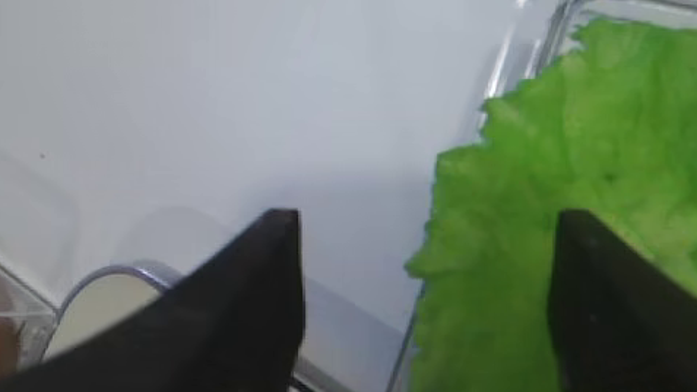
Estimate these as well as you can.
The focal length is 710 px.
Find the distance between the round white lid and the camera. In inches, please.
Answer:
About 10.3 inches.
